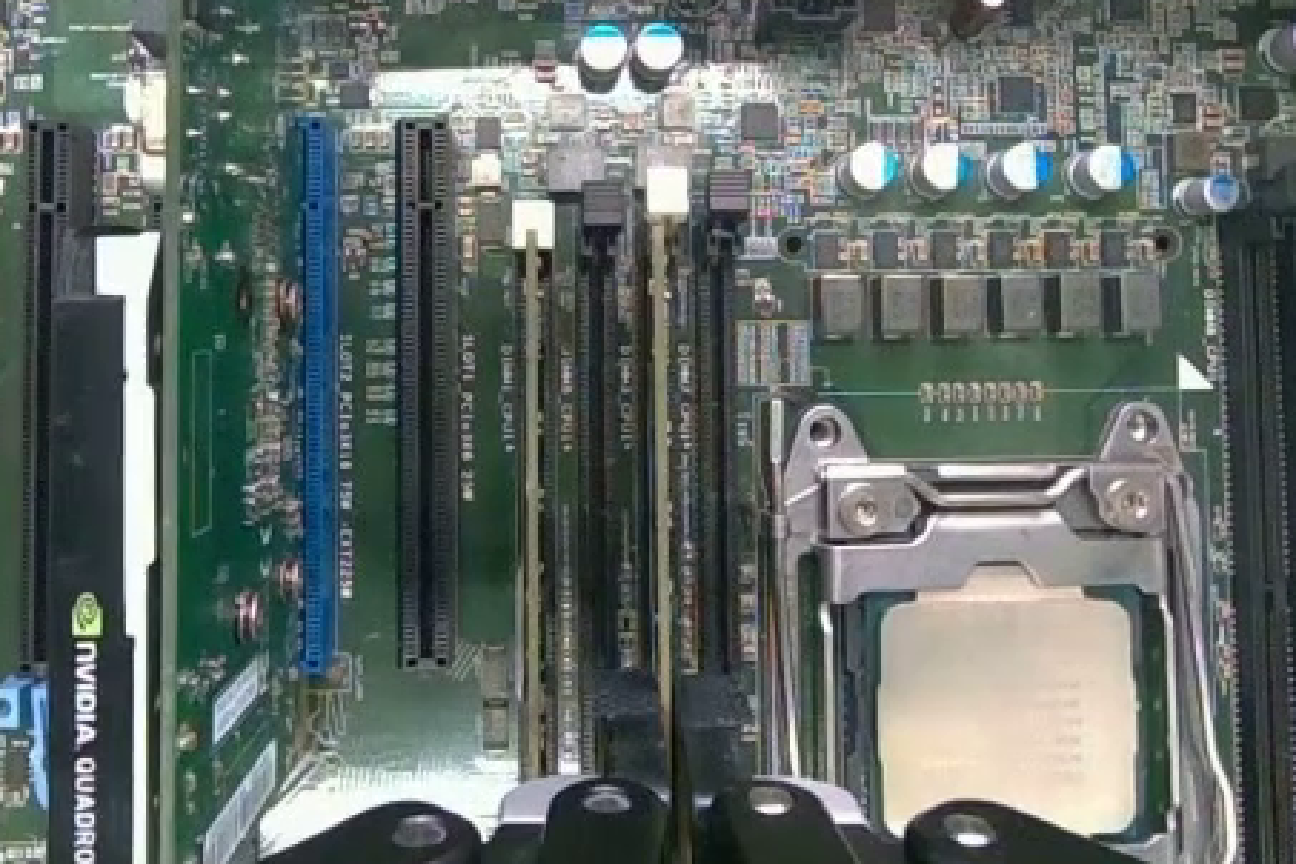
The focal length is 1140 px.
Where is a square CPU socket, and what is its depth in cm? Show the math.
Pixel: (1011, 685)
Edges: (879, 698), (1137, 702)
Apparent span = √((1137 - 879)² + (702 - 698)²) = 258 px
True span ≈ 4.3 cm
Distance = focal length · true span / apparent span = 1140 · 4.3 / 258 = 19.0 cm
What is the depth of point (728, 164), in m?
0.197
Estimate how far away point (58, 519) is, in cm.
12.2
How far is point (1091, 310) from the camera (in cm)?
19.2
